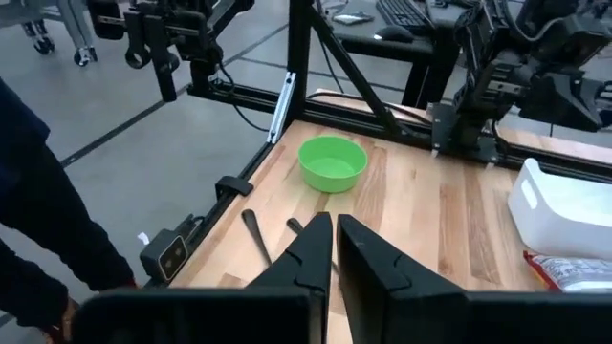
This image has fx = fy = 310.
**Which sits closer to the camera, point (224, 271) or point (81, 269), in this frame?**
point (224, 271)

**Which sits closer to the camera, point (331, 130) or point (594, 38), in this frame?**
point (594, 38)

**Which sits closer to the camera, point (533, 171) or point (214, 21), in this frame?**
point (533, 171)

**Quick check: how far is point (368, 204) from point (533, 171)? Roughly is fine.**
0.26 m

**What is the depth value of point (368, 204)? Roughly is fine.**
0.51 m

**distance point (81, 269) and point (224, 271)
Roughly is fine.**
0.82 m

